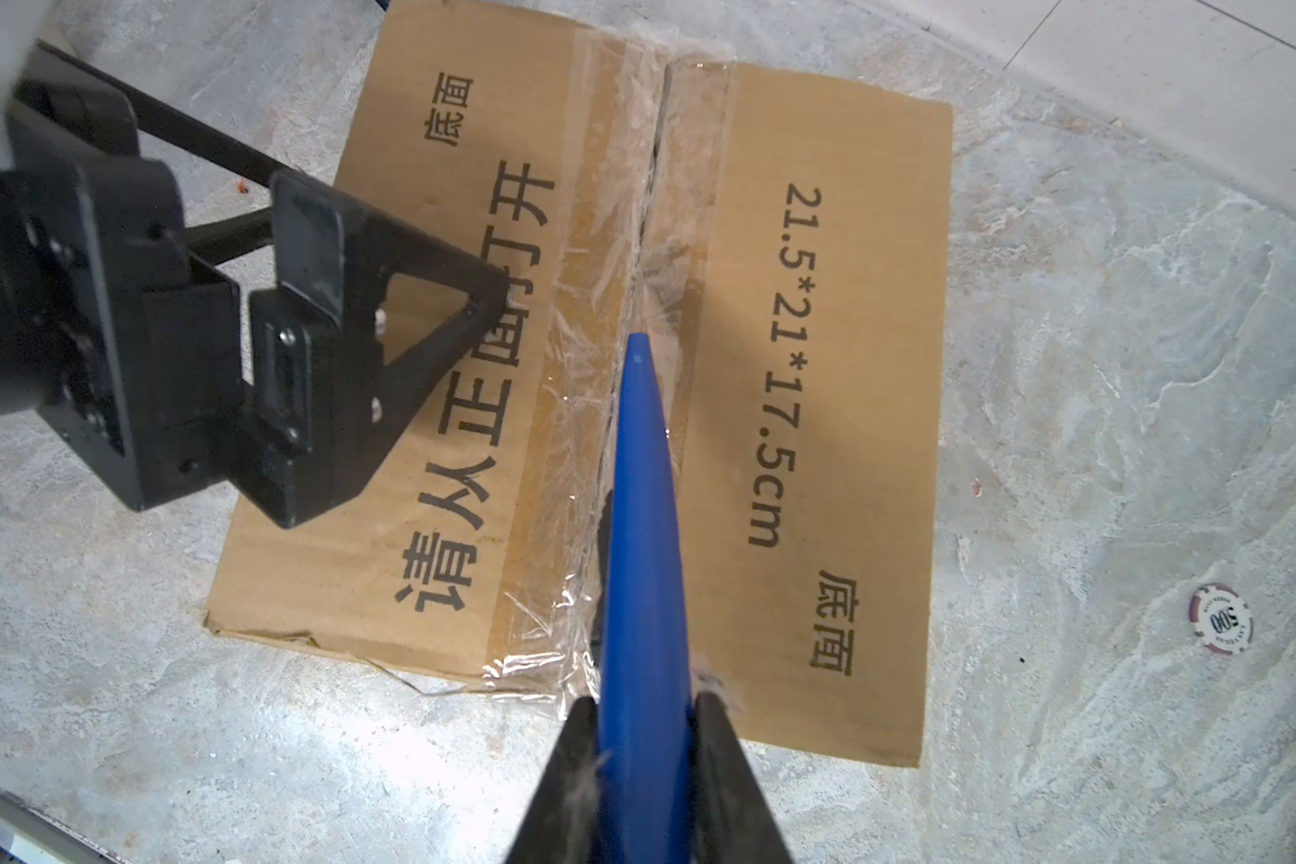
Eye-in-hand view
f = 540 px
Query: If the frame were rotated by one half-turn, where would the blue-handled cutter sit relative to the poker chip at (x=1220, y=618), left or right?
A: left
B: right
Result: B
Query: Which is horizontally closer to the right edge of the image, the poker chip at (x=1220, y=618) or the blue-handled cutter?
A: the poker chip
B: the blue-handled cutter
Result: A
Query: Someone ordered these by distance from the lens, farthest first: the poker chip at (x=1220, y=618), then the blue-handled cutter. Is that correct or wrong?
A: wrong
B: correct
Result: B
Query: With fake shallow focus locked on the nearest part of the scene, which of the poker chip at (x=1220, y=618) or the blue-handled cutter would look softer?
A: the blue-handled cutter
B: the poker chip
Result: B
Query: With y measured upward from the image's bottom edge, which of the blue-handled cutter or the poker chip at (x=1220, y=618) comes first when sorting by y descending?
A: the blue-handled cutter
B: the poker chip
Result: A
